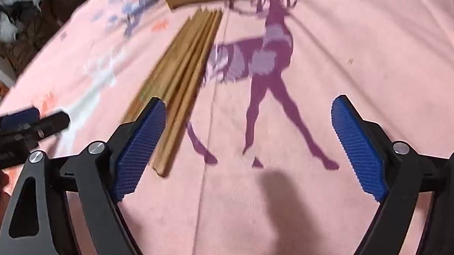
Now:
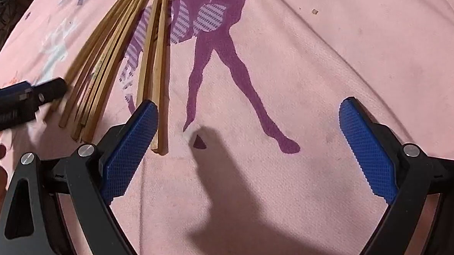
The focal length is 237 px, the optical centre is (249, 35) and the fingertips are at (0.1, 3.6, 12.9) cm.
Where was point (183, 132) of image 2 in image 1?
[243, 155]
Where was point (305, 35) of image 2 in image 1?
[342, 79]
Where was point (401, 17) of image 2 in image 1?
[418, 65]
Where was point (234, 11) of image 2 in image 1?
[284, 58]
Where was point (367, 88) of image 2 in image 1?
[389, 122]
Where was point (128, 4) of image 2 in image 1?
[182, 43]
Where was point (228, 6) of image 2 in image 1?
[278, 53]
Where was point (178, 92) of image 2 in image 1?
[237, 122]
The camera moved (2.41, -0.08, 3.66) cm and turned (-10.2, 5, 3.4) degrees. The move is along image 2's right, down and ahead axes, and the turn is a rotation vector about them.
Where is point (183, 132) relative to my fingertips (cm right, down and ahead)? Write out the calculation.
Same point in image 1: (243, 155)
Lens distortion: too large to triangulate
Estimated depth ~ 12.8 cm
Right of the camera ~ -3.9 cm
Down from the camera ~ 5.7 cm
Offset = (right, down, depth) - fingertips = (-3.9, 5.7, 12.8) - (0.1, 3.6, 12.9) = (-4.0, 2.1, -0.1) cm
Would the fingertips close on that exact spot? no
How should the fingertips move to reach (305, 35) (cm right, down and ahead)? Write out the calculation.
Same point in image 1: (342, 79)
Lens distortion: too large to triangulate
Estimated depth ~ 14.7 cm
Right of the camera = (x - centre x) * depth / focal length = (305 - 249) * 14.7 / 237 = 3.5 cm
Down from the camera = (y - centre y) * depth / focal length = (35 - 35) * 14.7 / 237 = 0.0 cm
Offset = (right, down, depth) - fingertips = (3.5, 0.0, 14.7) - (0.1, 3.6, 12.9) = (3.4, -3.6, 1.8) cm
Would the fingertips close on that exact spot? no
